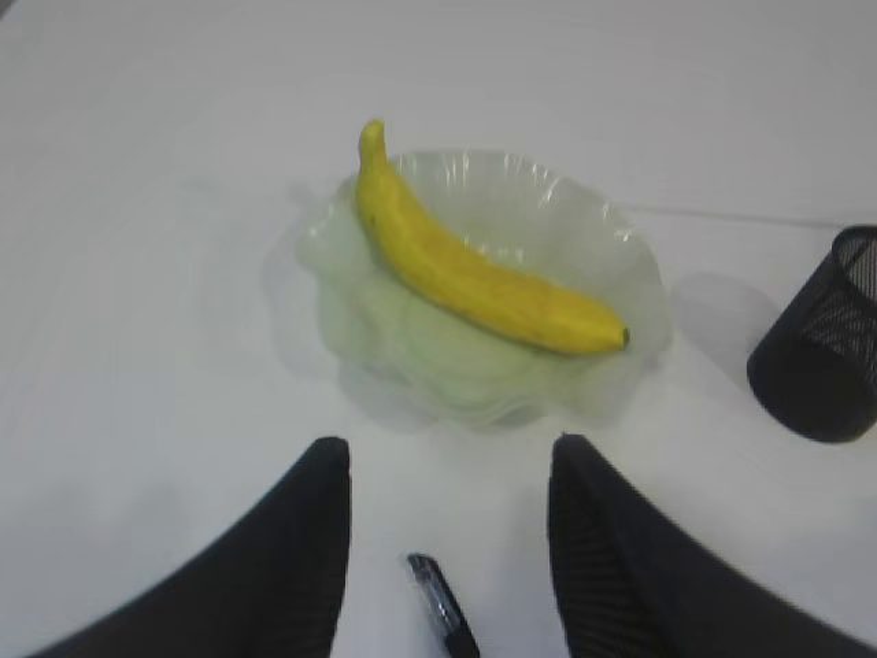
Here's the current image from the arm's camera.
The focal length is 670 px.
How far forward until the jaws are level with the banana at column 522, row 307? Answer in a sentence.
I'd say 28.2 centimeters.
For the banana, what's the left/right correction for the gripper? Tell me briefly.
Probably 4.7 centimeters right.
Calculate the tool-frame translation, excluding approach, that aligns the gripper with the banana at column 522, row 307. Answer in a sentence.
Shift 4.7 centimeters right and 7.5 centimeters down.
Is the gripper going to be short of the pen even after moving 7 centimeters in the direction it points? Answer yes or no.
Yes.
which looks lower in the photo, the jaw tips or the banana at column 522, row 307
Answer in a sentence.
The jaw tips are lower in the photo.
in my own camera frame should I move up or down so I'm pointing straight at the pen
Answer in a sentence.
Nudge it down.
